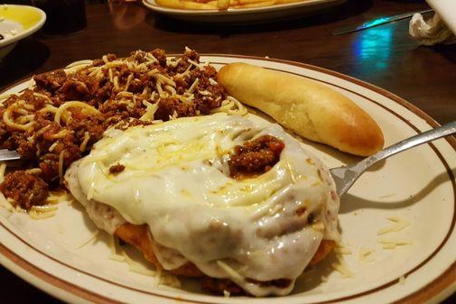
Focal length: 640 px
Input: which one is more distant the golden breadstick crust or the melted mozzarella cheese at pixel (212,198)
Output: The golden breadstick crust
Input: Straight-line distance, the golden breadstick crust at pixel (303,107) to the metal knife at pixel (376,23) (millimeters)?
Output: 304 mm
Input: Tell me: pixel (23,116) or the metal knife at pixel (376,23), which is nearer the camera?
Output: Pixel (23,116)
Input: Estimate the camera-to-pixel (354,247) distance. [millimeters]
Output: 347 mm
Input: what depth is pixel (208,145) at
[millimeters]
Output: 363 mm
